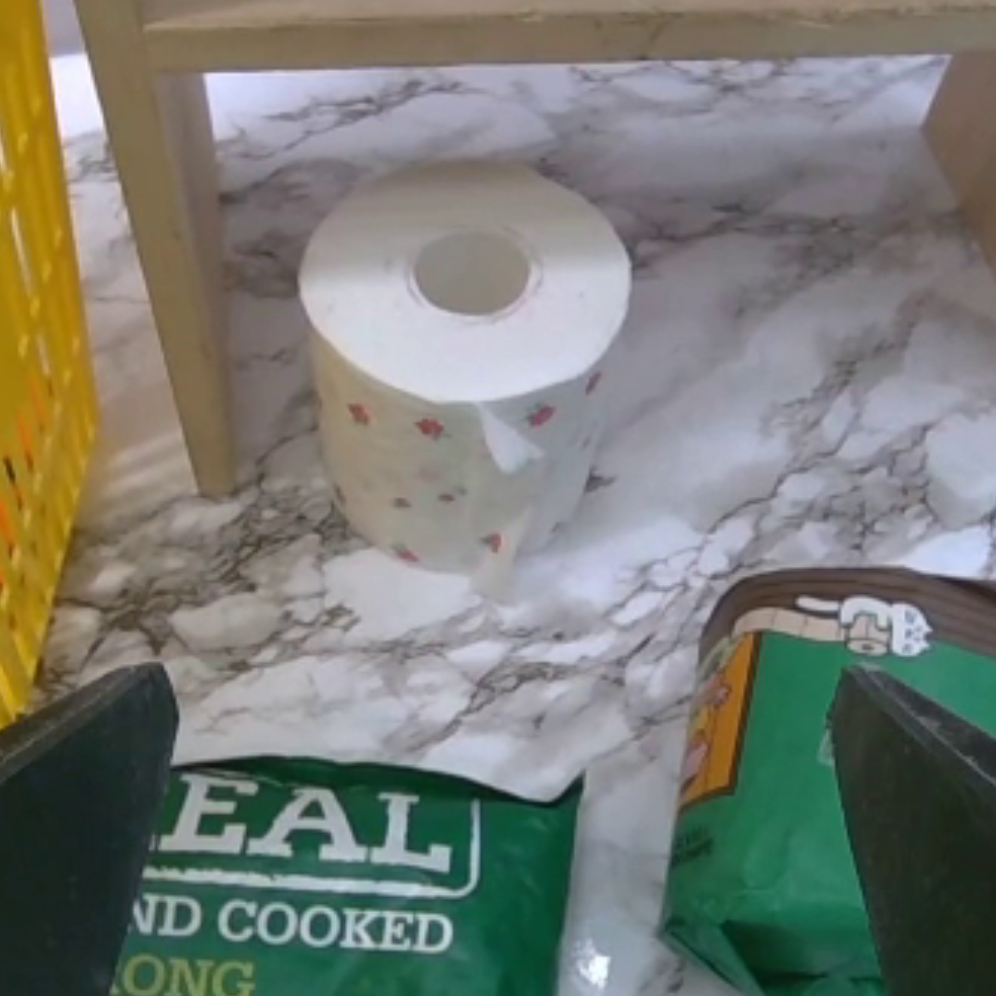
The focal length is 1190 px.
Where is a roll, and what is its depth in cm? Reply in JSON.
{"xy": [463, 283], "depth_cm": 40.9}
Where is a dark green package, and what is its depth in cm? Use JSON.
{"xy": [766, 900], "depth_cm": 32.2}
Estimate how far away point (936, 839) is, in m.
0.113
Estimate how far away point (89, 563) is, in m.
0.456
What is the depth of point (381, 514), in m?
0.448
